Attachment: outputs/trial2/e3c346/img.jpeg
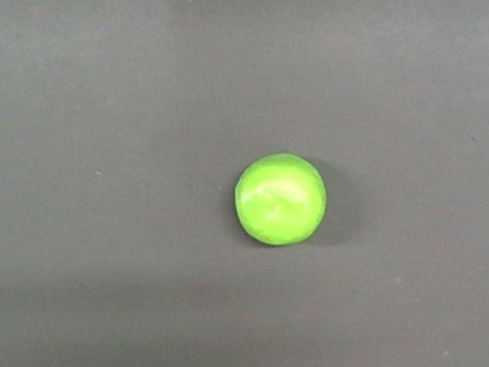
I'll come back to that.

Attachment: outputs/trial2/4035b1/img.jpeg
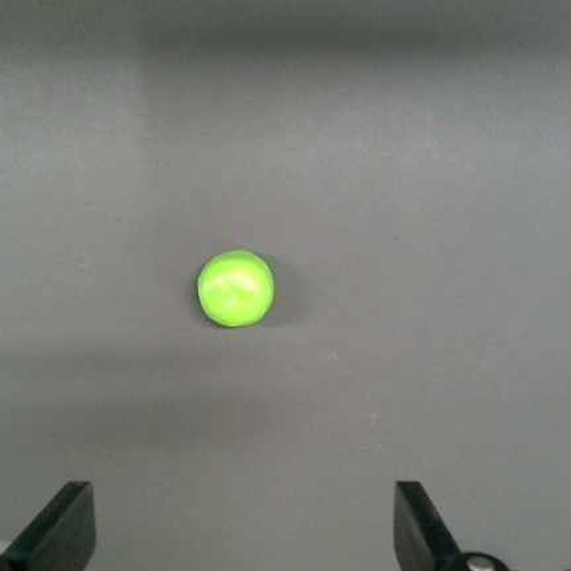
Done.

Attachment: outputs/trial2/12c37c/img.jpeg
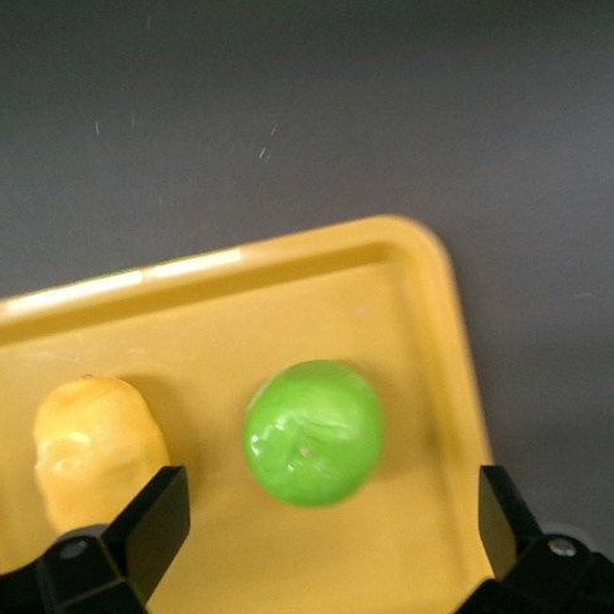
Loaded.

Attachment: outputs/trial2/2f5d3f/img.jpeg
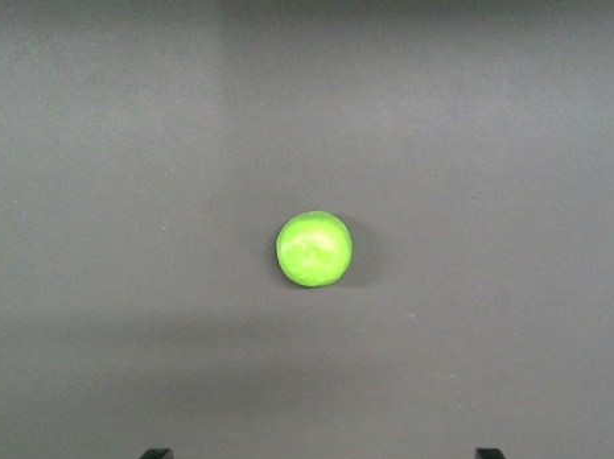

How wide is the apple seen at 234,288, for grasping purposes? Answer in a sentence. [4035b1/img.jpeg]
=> My estimate is 7.6 cm.
